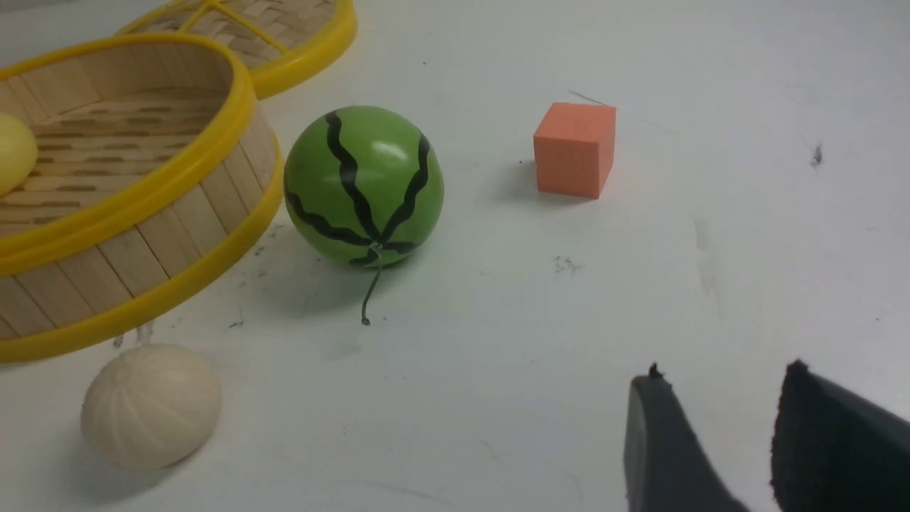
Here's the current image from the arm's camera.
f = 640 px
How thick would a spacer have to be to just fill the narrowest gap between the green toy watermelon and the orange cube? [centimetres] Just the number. 5.5
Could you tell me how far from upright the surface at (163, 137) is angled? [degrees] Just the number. 89
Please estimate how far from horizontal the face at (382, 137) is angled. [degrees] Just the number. 31
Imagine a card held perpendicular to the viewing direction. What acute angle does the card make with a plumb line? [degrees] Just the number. 43
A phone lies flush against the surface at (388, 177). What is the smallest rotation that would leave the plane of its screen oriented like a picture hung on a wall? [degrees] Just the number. 29
